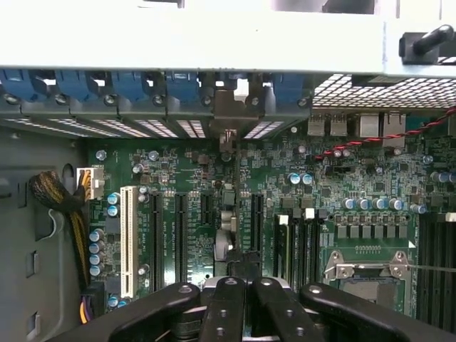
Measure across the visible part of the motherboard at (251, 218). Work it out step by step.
True span ≈ 27.5 cm
Endpoints: (90, 215), (419, 222)
Apparent span = √((419 - 90)² + (222 - 215)²) = 329 px
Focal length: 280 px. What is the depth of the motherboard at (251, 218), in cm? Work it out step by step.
Distance = focal length · true span / apparent span = 280 · 27.5 / 329 = 23.4 cm
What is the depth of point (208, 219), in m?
0.23
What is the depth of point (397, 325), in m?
0.08
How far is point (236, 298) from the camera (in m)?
0.10
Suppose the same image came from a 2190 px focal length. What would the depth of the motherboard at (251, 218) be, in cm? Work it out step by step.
Distance = focal length · true span / apparent span = 2190 · 27.5 / 329 = 183.1 cm
